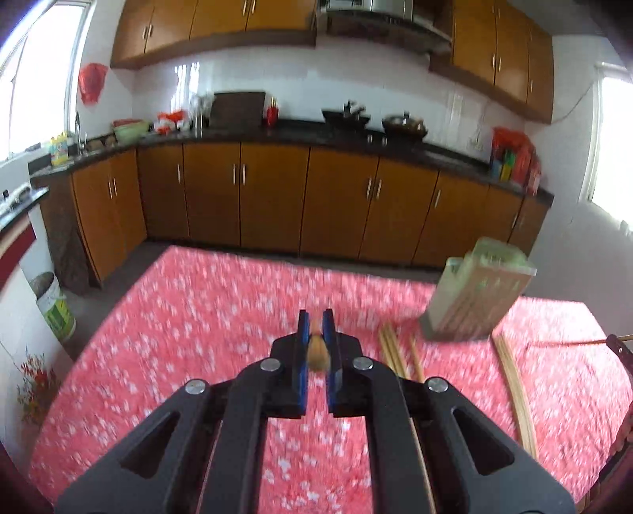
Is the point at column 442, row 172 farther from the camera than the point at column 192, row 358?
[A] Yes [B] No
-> A
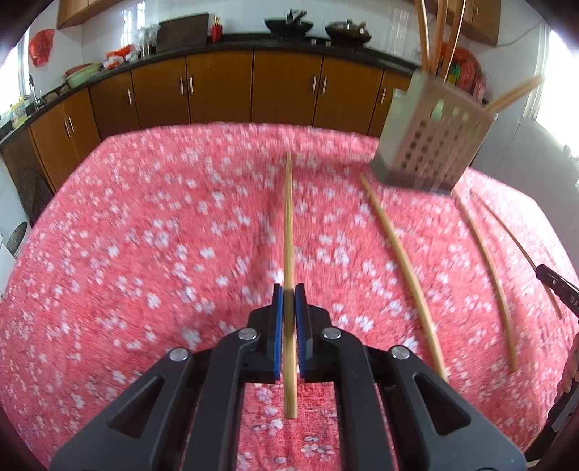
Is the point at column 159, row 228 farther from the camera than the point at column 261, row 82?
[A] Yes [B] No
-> B
